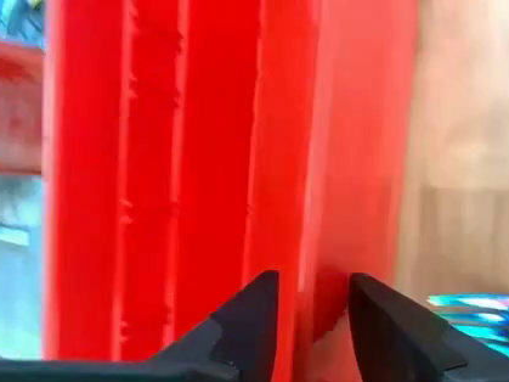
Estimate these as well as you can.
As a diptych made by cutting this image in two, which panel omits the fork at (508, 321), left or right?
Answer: Left
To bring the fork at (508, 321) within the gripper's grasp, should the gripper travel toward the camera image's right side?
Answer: Yes
